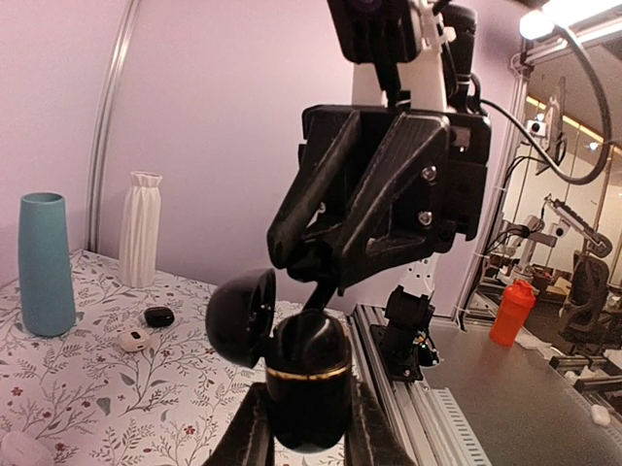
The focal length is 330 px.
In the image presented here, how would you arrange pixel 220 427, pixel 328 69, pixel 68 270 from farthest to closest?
1. pixel 328 69
2. pixel 68 270
3. pixel 220 427

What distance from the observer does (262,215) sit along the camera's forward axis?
78.0cm

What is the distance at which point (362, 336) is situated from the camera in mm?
700

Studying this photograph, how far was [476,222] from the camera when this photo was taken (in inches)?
5.96

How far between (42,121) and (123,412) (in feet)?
1.860

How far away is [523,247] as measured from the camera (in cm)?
122.6

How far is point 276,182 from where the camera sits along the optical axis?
2.507ft

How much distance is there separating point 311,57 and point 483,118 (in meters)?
0.669

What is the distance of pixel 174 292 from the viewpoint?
2.196ft

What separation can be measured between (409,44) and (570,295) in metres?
2.888

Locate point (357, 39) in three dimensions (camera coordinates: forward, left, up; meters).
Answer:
(0.122, -0.021, 0.079)

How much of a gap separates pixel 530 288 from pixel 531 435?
415 mm

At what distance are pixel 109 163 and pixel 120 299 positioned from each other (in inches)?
15.03

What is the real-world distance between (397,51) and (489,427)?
0.559 meters

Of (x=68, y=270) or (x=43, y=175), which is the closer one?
(x=68, y=270)

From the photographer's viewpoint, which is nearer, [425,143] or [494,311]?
[425,143]

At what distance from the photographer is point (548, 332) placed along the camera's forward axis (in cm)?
257.6

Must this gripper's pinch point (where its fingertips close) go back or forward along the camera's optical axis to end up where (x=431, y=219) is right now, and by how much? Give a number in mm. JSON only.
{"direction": "forward", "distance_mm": 45}

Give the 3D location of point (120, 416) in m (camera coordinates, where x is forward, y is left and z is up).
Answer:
(0.315, 0.227, -0.228)

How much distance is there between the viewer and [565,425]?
40.9cm

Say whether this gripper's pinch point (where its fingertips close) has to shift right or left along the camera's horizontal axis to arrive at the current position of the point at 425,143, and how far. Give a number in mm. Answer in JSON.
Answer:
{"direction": "right", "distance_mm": 45}

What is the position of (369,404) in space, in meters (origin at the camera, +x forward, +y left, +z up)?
(0.078, -0.016, -0.046)

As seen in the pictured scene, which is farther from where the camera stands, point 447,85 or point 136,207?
point 136,207

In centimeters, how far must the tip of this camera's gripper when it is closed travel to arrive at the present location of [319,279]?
3.7

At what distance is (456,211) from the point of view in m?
0.149

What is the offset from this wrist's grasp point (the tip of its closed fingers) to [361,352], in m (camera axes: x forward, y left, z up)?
(0.522, -0.104, -0.193)

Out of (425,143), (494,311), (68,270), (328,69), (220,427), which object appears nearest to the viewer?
(425,143)
